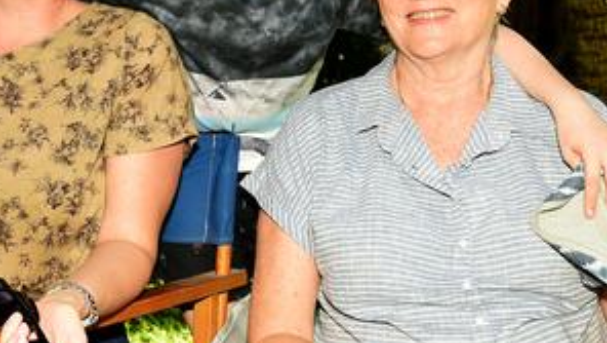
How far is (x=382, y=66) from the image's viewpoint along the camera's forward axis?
2906 millimetres

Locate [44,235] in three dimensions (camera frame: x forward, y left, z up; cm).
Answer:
(289, 55, -14)

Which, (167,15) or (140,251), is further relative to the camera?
(167,15)

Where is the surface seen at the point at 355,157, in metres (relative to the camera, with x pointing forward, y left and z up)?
(2.74, -0.10, 0.03)

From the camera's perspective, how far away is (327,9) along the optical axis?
3314mm

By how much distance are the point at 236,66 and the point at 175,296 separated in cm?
73

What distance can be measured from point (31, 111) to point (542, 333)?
3.71 feet

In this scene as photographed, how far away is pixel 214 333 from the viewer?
316 cm

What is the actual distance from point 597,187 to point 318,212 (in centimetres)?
52

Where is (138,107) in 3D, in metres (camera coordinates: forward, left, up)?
(2.87, 0.35, 0.13)

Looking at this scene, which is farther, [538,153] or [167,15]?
[167,15]

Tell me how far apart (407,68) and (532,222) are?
420 millimetres

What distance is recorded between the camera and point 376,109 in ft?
9.13

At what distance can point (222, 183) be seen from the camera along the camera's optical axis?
3.32 metres

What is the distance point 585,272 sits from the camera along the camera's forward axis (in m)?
2.68

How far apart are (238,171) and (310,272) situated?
29.6 inches

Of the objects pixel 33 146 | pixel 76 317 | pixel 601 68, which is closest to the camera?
pixel 76 317

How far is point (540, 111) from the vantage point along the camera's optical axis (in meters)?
2.80

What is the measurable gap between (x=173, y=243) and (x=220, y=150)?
259 millimetres

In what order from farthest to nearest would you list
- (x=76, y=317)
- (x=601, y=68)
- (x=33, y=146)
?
(x=601, y=68), (x=33, y=146), (x=76, y=317)

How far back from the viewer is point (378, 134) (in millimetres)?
2745

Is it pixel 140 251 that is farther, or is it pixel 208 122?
pixel 208 122

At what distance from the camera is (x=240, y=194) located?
3525 mm
